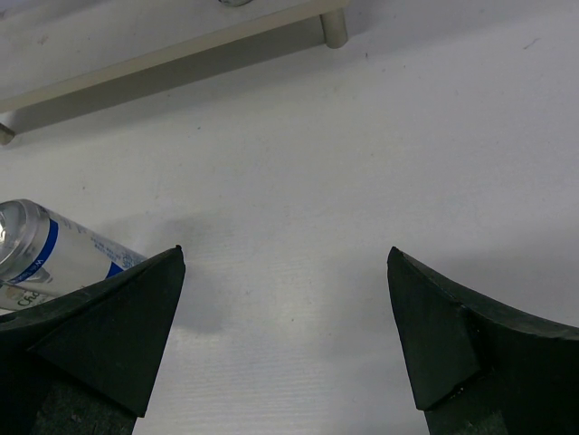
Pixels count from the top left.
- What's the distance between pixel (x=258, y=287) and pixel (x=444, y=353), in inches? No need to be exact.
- approximately 9 inches
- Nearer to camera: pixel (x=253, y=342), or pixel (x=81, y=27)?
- pixel (x=253, y=342)
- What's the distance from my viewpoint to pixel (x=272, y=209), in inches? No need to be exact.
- approximately 13 inches
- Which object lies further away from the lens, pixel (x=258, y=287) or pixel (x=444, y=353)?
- pixel (x=258, y=287)
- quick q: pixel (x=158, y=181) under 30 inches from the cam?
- yes
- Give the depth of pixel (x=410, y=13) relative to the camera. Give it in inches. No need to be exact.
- approximately 15 inches
